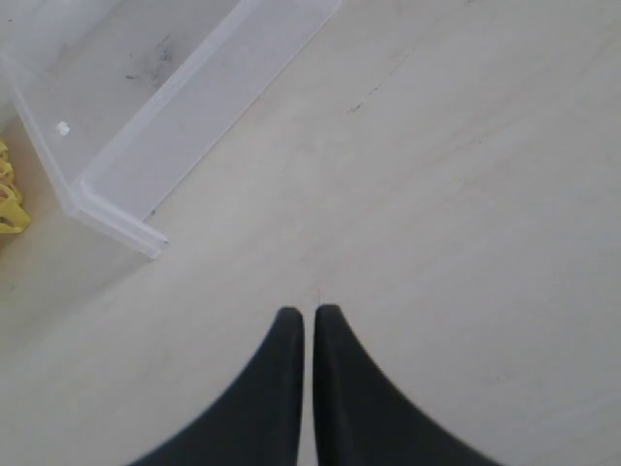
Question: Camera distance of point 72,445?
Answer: about 29.2 cm

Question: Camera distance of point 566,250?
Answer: about 19.9 cm

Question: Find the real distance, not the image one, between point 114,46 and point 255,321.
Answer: about 39.9 cm

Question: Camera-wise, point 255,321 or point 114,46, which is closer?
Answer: point 255,321

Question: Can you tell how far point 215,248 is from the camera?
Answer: about 30.5 cm

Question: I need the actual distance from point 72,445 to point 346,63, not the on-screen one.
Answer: about 29.5 cm

